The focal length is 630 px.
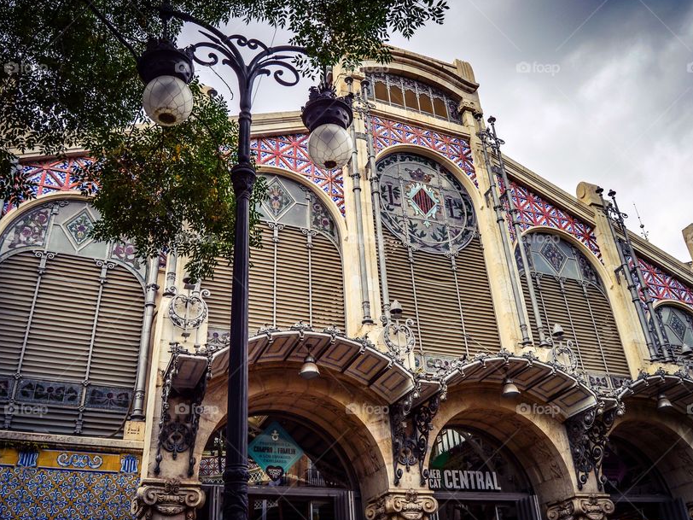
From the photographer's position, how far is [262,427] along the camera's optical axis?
11452 mm

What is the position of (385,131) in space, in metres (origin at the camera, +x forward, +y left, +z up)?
(15.86, -0.98, 3.26)

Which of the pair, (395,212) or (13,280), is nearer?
(13,280)

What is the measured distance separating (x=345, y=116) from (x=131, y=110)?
4.10m

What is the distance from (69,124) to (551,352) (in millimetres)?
9641

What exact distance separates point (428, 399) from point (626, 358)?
6.68 meters

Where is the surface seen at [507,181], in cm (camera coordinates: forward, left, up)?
(1651, -424, 207)

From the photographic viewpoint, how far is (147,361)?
36.1ft

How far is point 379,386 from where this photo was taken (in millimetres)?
11159

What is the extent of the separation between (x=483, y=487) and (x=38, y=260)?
957 centimetres

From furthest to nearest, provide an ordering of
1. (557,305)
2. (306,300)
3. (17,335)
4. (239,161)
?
(557,305) → (306,300) → (17,335) → (239,161)

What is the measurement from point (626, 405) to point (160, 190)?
10580mm

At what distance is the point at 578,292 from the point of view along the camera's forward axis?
15919 mm

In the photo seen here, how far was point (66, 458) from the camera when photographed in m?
9.77

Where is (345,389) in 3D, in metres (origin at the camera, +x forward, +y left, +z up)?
(11.33, 0.02, -2.34)

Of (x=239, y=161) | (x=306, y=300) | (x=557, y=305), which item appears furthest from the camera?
(x=557, y=305)

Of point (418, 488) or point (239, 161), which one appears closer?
point (239, 161)

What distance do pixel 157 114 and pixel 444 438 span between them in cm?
917

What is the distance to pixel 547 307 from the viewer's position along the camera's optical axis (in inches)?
597

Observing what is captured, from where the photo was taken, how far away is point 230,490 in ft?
15.7

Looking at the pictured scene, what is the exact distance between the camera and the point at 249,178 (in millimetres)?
6174

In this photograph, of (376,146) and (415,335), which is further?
(376,146)

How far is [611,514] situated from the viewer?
43.7 ft
